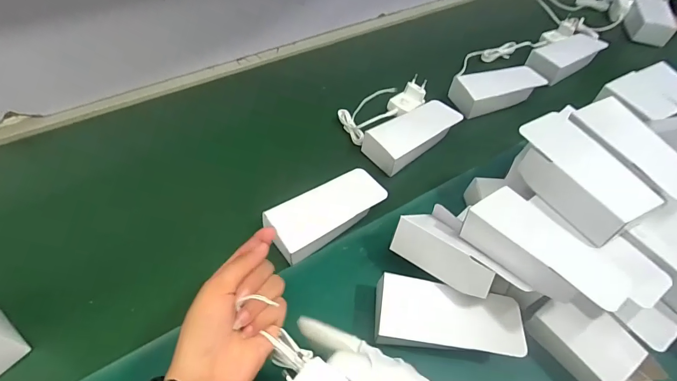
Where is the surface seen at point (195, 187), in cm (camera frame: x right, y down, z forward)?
(-21.8, -0.5, 58.1)

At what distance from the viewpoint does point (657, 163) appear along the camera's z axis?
0.424m

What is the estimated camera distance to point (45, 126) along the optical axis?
0.593m

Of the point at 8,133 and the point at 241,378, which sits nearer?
the point at 241,378

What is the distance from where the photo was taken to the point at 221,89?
59.7 centimetres

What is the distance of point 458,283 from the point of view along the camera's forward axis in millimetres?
377

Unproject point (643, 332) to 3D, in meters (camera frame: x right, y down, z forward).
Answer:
(0.333, 0.155, 0.418)

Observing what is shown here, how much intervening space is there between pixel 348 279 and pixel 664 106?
53.2 centimetres

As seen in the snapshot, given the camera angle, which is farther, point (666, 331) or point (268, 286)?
point (666, 331)

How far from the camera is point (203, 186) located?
585 millimetres

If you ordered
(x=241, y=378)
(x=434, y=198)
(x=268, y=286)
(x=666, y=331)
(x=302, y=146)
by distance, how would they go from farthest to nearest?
(x=302, y=146), (x=434, y=198), (x=666, y=331), (x=268, y=286), (x=241, y=378)

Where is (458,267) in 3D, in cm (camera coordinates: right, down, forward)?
(11.8, 7.6, 37.6)

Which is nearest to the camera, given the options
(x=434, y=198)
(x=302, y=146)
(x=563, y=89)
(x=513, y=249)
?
(x=513, y=249)

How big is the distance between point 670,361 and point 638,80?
41.1cm

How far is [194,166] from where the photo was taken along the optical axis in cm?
58.3

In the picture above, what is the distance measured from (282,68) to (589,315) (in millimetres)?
530

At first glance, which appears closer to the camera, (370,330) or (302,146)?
(370,330)

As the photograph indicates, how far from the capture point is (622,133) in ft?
1.485

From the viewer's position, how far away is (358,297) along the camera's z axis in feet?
1.423

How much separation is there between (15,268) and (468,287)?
69.8 cm

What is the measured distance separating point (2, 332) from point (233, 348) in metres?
0.260

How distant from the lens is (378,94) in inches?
26.55

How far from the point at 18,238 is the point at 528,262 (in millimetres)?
727
